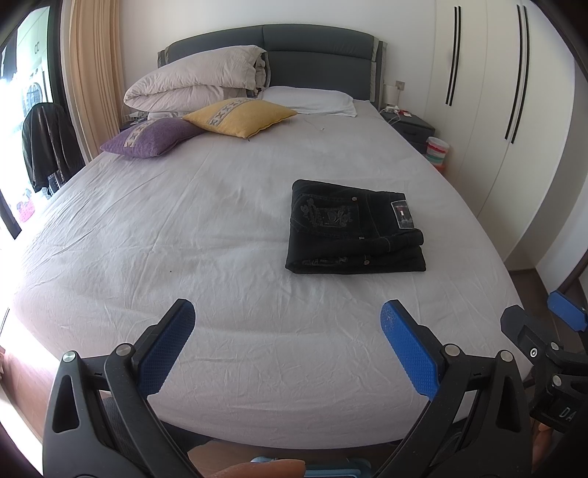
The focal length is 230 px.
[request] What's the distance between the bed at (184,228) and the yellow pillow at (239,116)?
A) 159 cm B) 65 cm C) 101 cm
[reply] B)
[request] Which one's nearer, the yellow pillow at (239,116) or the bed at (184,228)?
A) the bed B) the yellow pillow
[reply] A)
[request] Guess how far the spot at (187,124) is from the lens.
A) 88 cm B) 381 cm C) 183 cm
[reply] A)
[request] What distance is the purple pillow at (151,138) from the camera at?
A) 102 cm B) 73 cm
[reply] B)
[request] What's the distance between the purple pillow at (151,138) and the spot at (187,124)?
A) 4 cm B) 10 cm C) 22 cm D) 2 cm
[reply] C)
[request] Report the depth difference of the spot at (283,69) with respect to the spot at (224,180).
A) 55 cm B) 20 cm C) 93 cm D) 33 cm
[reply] C)
